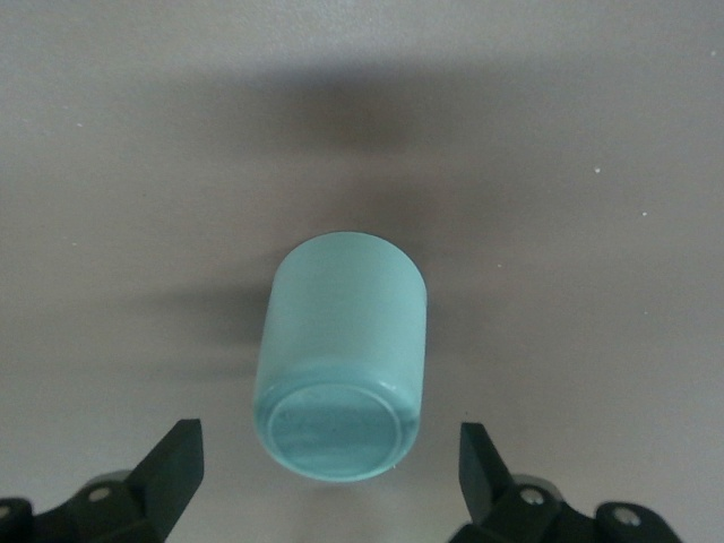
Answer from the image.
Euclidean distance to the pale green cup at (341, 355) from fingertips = 1.8 inches.
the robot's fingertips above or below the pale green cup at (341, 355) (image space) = Below.
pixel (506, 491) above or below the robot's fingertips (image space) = Below.
